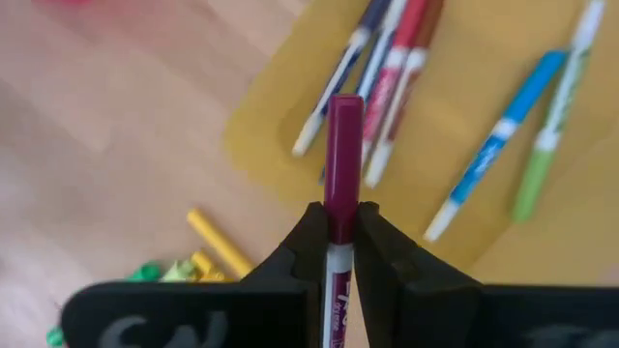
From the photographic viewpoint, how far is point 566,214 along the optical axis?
19.8 centimetres

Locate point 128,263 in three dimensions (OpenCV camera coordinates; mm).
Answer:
(-151, 76, 260)

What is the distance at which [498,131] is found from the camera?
19.3 cm

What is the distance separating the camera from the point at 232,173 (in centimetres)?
23.8

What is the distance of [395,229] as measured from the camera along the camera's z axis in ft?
0.276

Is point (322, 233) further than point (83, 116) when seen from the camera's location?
No

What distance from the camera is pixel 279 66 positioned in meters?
0.222

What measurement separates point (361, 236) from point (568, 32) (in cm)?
20.5

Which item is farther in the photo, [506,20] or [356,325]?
[356,325]

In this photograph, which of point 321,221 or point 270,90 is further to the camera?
point 270,90

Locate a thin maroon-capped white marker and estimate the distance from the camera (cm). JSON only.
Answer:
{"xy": [340, 164], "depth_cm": 9.4}

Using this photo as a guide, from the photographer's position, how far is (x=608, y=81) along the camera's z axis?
18.8 centimetres

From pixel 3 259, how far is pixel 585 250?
1.533 feet

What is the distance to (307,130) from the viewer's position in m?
0.215

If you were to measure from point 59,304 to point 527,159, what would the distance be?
395 mm

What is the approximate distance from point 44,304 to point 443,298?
0.362 meters

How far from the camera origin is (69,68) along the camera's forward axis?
9.98 inches

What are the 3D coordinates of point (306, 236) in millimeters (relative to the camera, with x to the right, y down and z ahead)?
(0, 16, 79)
